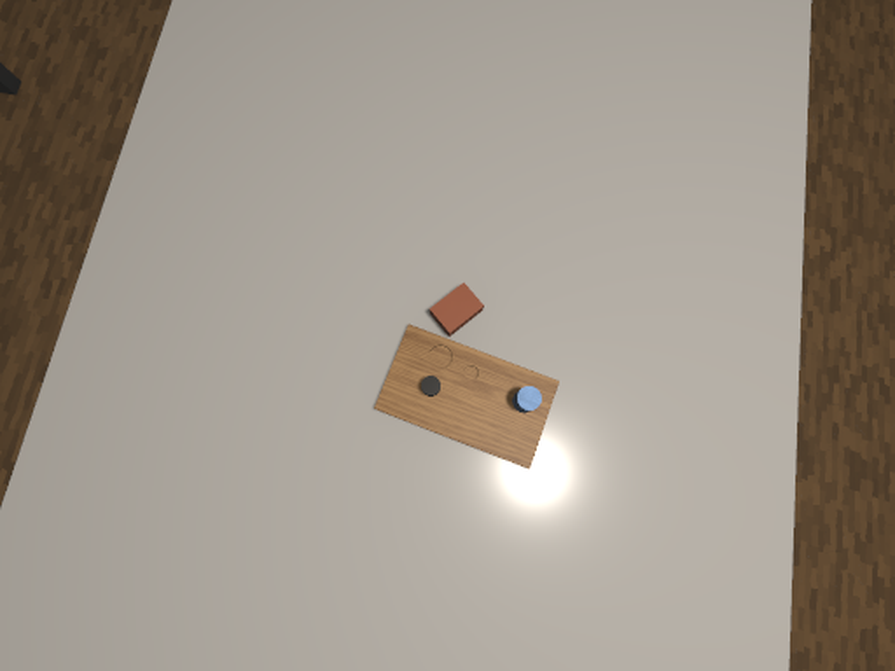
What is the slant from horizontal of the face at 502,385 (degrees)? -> approximately 0 degrees
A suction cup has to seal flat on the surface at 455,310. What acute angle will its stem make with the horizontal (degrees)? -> approximately 90 degrees
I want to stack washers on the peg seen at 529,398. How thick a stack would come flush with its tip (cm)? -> approximately 4 centimeters
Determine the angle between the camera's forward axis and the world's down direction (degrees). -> approximately 12 degrees
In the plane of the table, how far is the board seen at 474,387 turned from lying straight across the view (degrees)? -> approximately 21 degrees
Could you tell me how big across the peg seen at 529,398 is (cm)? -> approximately 3 centimeters
